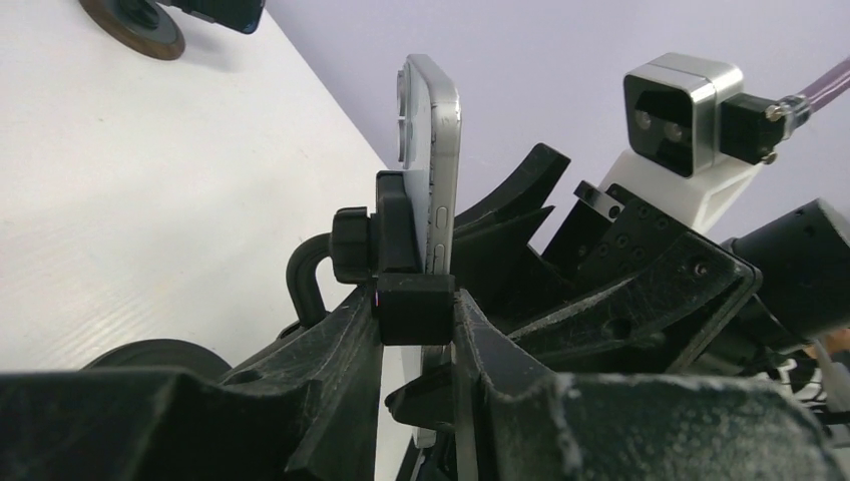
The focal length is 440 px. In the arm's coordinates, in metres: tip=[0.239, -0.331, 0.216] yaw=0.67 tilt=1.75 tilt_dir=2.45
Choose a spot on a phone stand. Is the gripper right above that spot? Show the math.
Phone stand: pixel (396, 230)
Spot straight below the gripper: below the image
Error right in the image ~ -0.017 m
Error up in the image ~ 0.016 m
Image right, in the arm's axes = (cos(yaw), sin(yaw)) = (cos(0.67), sin(0.67)) = (0.784, 0.621)
Image up, in the arm's axes = (-sin(yaw), cos(yaw)) = (-0.621, 0.784)
Move = error right * image right + error up * image up = -0.017 * (0.784, 0.621) + 0.016 * (-0.621, 0.784) = (-0.023, 0.002) m
New position = tip + move = (0.239, -0.331) + (-0.023, 0.002) = (0.216, -0.329) m
Distance to move = sqrt((-0.023)**2 + 0.002**2) = 0.023 m
Lined up (within 0.02 m)? 0.023 >= 0.02, so no
